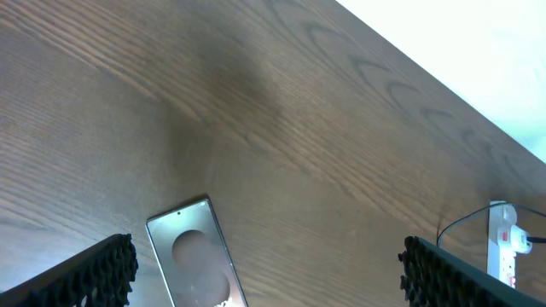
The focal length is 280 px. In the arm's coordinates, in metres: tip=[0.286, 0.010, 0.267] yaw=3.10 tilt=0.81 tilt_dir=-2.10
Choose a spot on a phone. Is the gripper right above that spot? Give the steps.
Phone: pixel (184, 233)
Where the gripper would land: (173, 229)
Error right in the image ≈ 0.014 m
Error up in the image ≈ -0.003 m
Image right, in the arm's axes = (cos(yaw), sin(yaw)) = (cos(3.10), sin(3.10)) = (-0.999, 0.042)
Image up, in the arm's axes = (-sin(yaw), cos(yaw)) = (-0.042, -0.999)
Move = error right · image right + error up · image up = 0.014 · (-0.999, 0.042) + (-0.003) · (-0.042, -0.999) = (-0.014, 0.004) m
Target = tip + move = (0.286, 0.010) + (-0.014, 0.004) = (0.272, 0.014) m
Distance to move = √((-0.014)² + 0.004²) = 0.015 m
Lined up (within 0.02 m)? 0.015 < 0.02, so yes
